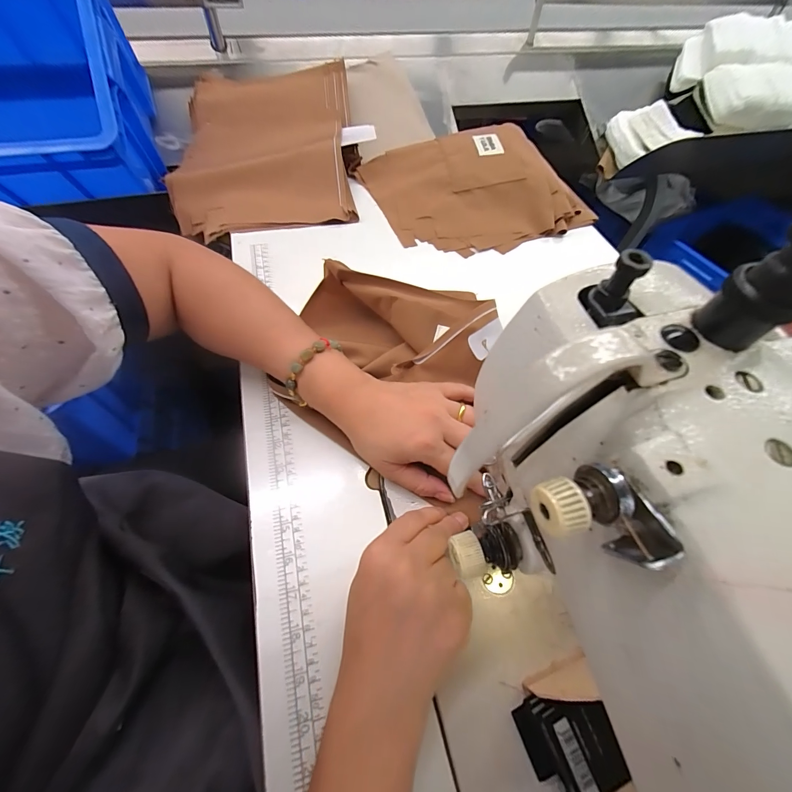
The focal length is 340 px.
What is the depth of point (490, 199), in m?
0.51
